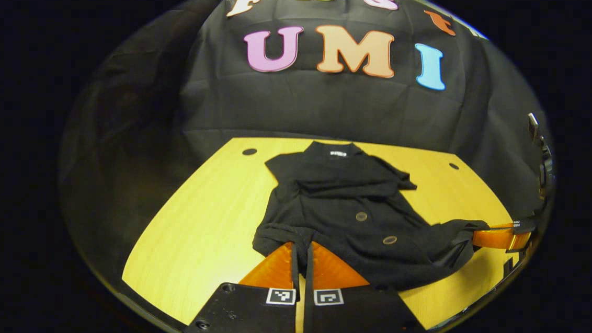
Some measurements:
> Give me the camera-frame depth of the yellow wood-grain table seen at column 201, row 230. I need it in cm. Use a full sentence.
In this image, the depth of the yellow wood-grain table seen at column 201, row 230 is roughly 26.8 cm.
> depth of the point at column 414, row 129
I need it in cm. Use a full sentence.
Along the camera's viewing axis, the point at column 414, row 129 is 59.6 cm out.
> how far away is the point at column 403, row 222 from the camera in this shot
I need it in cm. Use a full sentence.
The point at column 403, row 222 lies at roughly 24.7 cm from the camera.
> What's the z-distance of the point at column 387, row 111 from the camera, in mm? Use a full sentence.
Measured from the camera, the point at column 387, row 111 is 614 mm away.
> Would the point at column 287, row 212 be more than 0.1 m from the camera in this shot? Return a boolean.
True
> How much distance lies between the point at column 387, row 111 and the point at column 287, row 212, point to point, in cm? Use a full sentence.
Going straight from the point at column 387, row 111 to the point at column 287, row 212 covers 64.9 cm.
